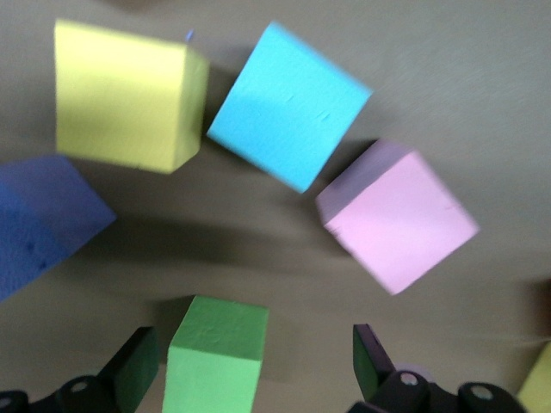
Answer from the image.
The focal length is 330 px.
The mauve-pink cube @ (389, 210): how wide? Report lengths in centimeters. From the image, the width of the mauve-pink cube @ (389, 210) is estimated at 7.9 centimeters.
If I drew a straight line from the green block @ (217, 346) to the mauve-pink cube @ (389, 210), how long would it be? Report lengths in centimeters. Taking depth into account, the green block @ (217, 346) and the mauve-pink cube @ (389, 210) are 14.0 centimeters apart.
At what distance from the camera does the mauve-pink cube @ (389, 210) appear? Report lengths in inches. The mauve-pink cube @ (389, 210) sits 7.2 inches from the camera.
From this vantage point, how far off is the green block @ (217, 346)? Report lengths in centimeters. The camera sees the green block @ (217, 346) at a depth of 21.9 centimeters.
